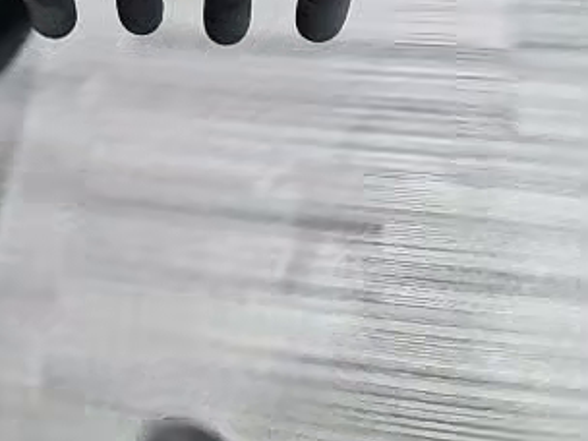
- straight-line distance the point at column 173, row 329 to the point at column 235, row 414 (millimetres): 101
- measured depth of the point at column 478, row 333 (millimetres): 639
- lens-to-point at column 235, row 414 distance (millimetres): 610
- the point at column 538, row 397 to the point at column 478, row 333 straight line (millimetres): 71
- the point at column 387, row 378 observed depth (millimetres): 625
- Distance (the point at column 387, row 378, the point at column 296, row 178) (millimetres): 217
